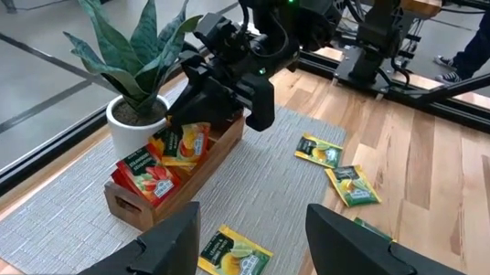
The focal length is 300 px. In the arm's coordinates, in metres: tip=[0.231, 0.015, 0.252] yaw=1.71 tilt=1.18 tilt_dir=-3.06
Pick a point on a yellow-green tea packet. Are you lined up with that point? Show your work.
Yellow-green tea packet: pixel (233, 259)
Where the gripper would land if lowered vertically: below the image
Error right in the image ≈ 0.027 m
Error up in the image ≈ 0.126 m
Image right, in the arm's axes = (cos(yaw), sin(yaw)) = (cos(1.71), sin(1.71)) = (-0.139, 0.990)
Image up, in the arm's axes = (-sin(yaw), cos(yaw)) = (-0.990, -0.139)
Move = error right · image right + error up · image up = 0.027 · (-0.139, 0.990) + 0.126 · (-0.990, -0.139) = (-0.128, 0.009) m
Goal = tip + move = (0.231, 0.015) + (-0.128, 0.009) = (0.103, 0.024) m
Distance to move = √((-0.128)² + 0.009²) = 0.128 m
Lined up (within 0.02 m)? 0.128 ≥ 0.02, so no
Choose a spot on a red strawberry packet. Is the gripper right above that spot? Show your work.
Red strawberry packet: pixel (150, 178)
Where the gripper would land if lowered vertically: below the image
Error right in the image ≈ -0.087 m
Error up in the image ≈ 0.198 m
Image right, in the arm's axes = (cos(yaw), sin(yaw)) = (cos(1.71), sin(1.71)) = (-0.139, 0.990)
Image up, in the arm's axes = (-sin(yaw), cos(yaw)) = (-0.990, -0.139)
Move = error right · image right + error up · image up = -0.087 · (-0.139, 0.990) + 0.198 · (-0.990, -0.139) = (-0.184, -0.114) m
Goal = tip + move = (0.231, 0.015) + (-0.184, -0.114) = (0.047, -0.099) m
Distance to move = √((-0.184)² + (-0.114)²) = 0.216 m
Lined up (within 0.02 m)? 0.216 ≥ 0.02, so no
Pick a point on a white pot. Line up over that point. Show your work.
White pot: pixel (130, 135)
Where the gripper would land if lowered vertically: below the image
Error right in the image ≈ -0.131 m
Error up in the image ≈ 0.271 m
Image right, in the arm's axes = (cos(yaw), sin(yaw)) = (cos(1.71), sin(1.71)) = (-0.139, 0.990)
Image up, in the arm's axes = (-sin(yaw), cos(yaw)) = (-0.990, -0.139)
Move = error right · image right + error up · image up = -0.131 · (-0.139, 0.990) + 0.271 · (-0.990, -0.139) = (-0.250, -0.167) m
Goal = tip + move = (0.231, 0.015) + (-0.250, -0.167) = (-0.019, -0.152) m
Distance to move = √((-0.250)² + (-0.167)²) = 0.301 m
Lined up already (within 0.02 m)? 0.301 ≥ 0.02, so no
